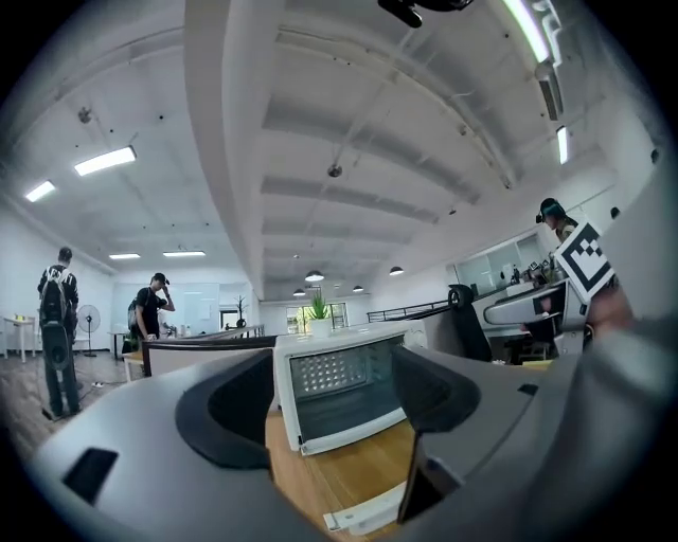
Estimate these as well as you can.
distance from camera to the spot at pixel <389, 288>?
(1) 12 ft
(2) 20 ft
2
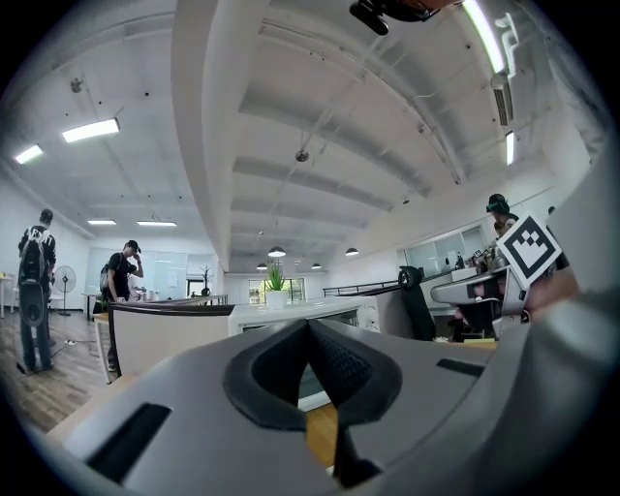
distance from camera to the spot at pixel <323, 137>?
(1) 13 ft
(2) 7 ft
2
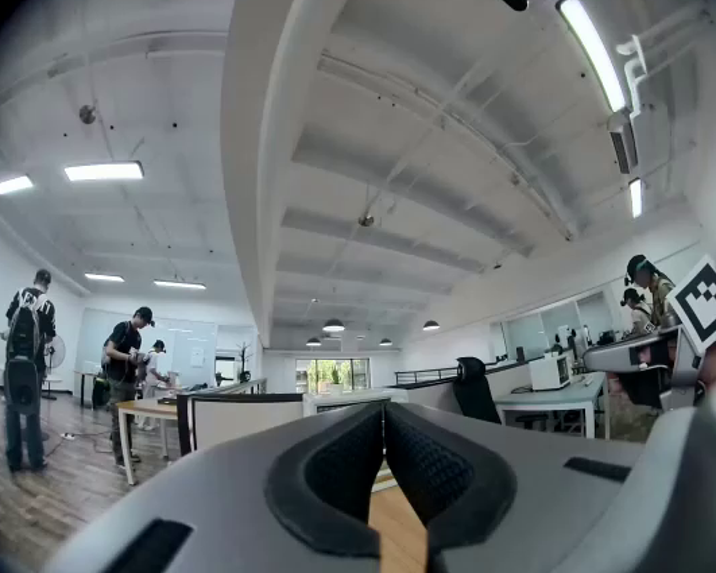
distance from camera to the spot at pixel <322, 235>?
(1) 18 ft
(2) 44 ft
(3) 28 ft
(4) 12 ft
4
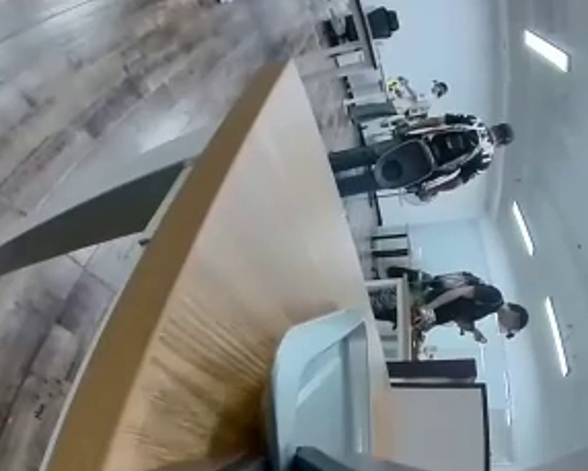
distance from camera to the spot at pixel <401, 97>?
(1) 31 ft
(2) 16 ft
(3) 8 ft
2
